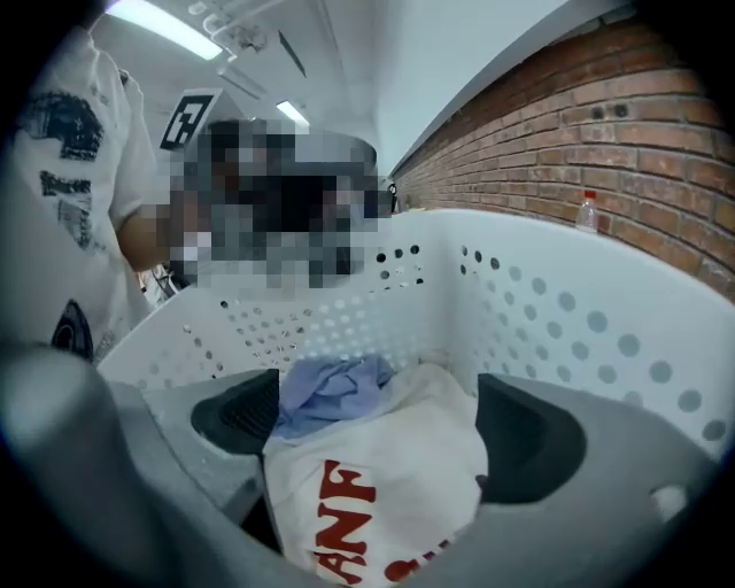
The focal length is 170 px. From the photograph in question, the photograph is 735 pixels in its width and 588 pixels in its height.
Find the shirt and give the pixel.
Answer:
[379, 494]

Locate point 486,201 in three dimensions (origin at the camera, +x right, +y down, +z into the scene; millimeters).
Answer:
(622, -469, 769)

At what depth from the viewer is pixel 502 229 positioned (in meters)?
0.084

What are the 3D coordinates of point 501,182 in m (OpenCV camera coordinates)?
(0.601, -0.491, 0.608)

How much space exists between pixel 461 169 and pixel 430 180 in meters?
0.649

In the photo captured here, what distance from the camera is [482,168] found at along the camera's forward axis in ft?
2.295

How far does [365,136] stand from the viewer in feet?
10.386

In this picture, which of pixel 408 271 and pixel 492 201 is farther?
pixel 492 201

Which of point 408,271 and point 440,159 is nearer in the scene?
point 408,271

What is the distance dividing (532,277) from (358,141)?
14.0 centimetres

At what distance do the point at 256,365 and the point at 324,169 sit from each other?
0.201 m

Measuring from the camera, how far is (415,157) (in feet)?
5.546

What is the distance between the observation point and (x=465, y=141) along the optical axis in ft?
2.442

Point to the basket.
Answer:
[551,322]

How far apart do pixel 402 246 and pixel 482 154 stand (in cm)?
98.4

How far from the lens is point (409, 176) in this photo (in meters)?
2.123

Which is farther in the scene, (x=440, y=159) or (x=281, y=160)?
(x=440, y=159)

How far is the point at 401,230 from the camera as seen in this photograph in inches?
5.51

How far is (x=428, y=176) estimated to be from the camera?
4.841 ft
